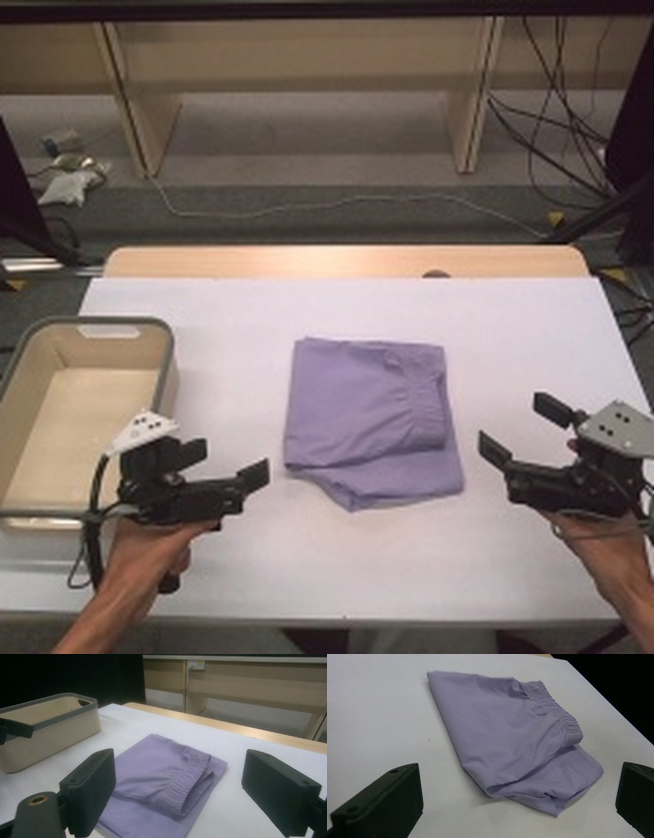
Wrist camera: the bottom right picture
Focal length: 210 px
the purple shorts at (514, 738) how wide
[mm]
244 mm.
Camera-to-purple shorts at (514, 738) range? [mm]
278 mm.
